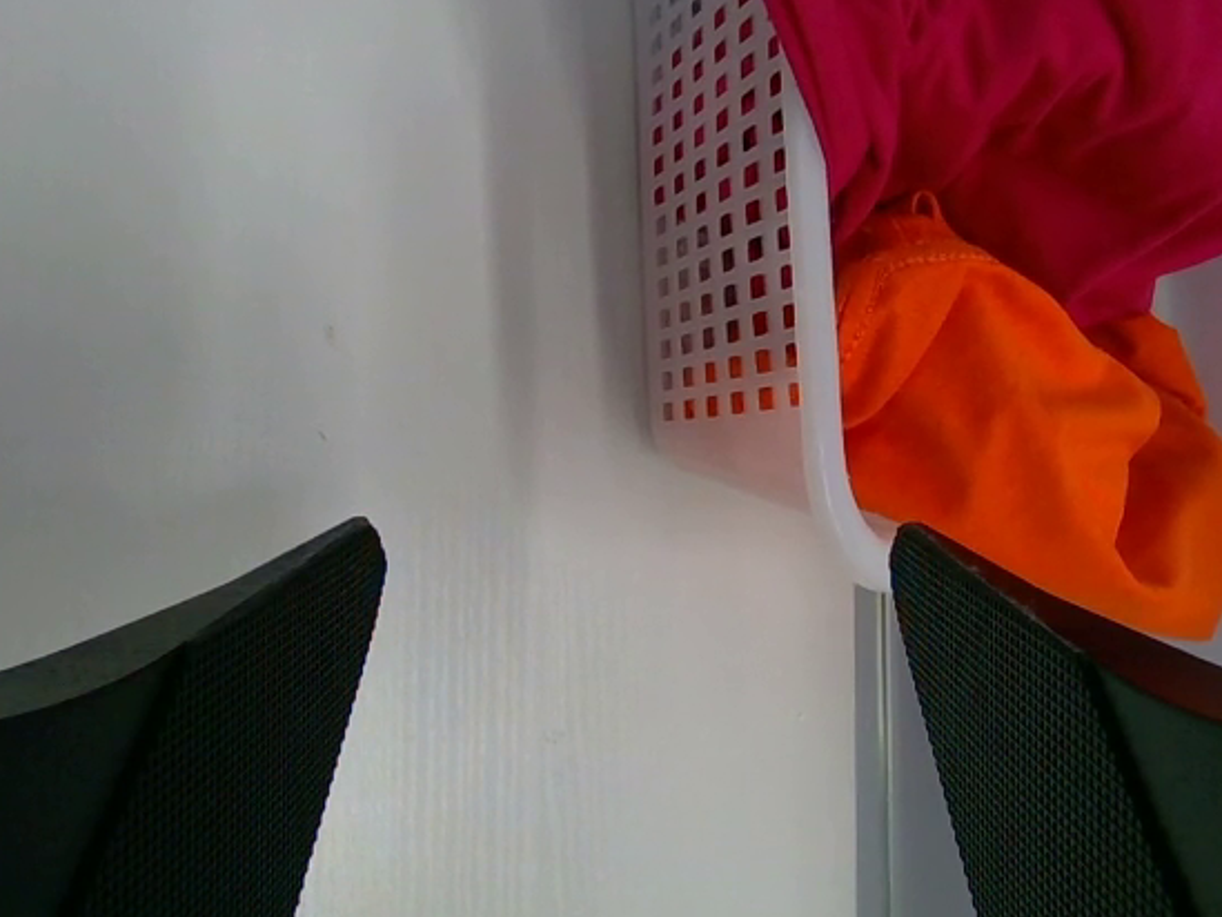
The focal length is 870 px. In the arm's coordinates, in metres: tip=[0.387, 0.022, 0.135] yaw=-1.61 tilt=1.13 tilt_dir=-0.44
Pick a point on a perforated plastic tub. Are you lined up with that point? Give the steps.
Perforated plastic tub: pixel (744, 386)
Where the gripper would land if it went straight down: (361, 534)
Gap right in the image ~ 0.083 m
Gap up in the image ~ 0.042 m
Image right, in the arm's axes = (cos(yaw), sin(yaw)) = (cos(-1.61), sin(-1.61)) = (-0.039, -0.999)
Image up, in the arm's axes = (-sin(yaw), cos(yaw)) = (0.999, -0.039)
Move = gap right * image right + gap up * image up = 0.083 * (-0.039, -0.999) + 0.042 * (0.999, -0.039) = (0.039, -0.085) m
Target = tip + move = (0.387, 0.022) + (0.039, -0.085) = (0.426, -0.063) m
Distance to move = sqrt(0.039**2 + (-0.085)**2) = 0.094 m
Lined up (within 0.02 m)? 0.094 >= 0.02, so no
